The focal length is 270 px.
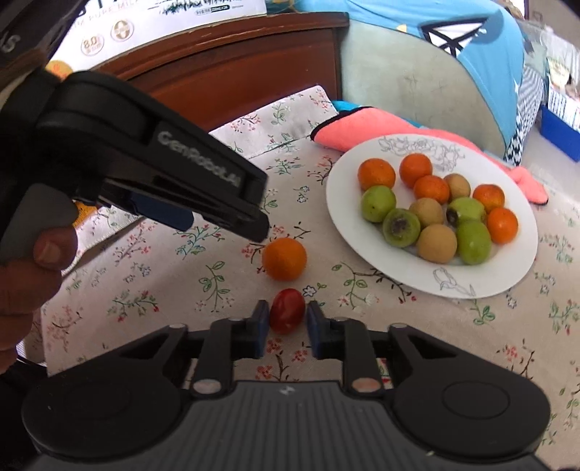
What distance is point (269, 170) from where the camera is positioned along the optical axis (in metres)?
0.295

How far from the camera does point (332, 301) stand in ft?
0.575

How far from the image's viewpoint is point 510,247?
0.532 feet

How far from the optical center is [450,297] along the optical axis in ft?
0.517

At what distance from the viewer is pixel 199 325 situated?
0.576 feet

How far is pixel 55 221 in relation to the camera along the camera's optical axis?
79 mm

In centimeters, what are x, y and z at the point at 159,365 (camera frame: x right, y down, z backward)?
(-3.4, 3.2, -6.1)

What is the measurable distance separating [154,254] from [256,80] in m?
0.271

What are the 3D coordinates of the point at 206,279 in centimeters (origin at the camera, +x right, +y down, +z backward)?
(-6.2, 2.8, -20.2)

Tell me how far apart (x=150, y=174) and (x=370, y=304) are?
5.87 inches

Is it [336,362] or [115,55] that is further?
[115,55]

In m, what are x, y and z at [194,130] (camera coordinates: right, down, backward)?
(-0.028, -0.034, -0.073)

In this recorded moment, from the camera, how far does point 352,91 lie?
1.442 ft

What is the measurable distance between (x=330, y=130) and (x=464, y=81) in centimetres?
22.7

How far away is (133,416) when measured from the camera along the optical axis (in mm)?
41

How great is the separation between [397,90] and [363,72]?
7.2 cm

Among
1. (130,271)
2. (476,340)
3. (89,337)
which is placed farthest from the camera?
(130,271)

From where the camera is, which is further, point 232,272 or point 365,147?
point 365,147

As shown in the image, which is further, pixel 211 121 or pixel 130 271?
pixel 211 121

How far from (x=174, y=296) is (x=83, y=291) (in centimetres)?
11.6

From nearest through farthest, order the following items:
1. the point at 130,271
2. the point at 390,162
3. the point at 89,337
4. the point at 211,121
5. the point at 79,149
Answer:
the point at 79,149, the point at 89,337, the point at 130,271, the point at 390,162, the point at 211,121

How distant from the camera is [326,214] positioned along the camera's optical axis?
0.234 m

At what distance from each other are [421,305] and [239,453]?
156 mm
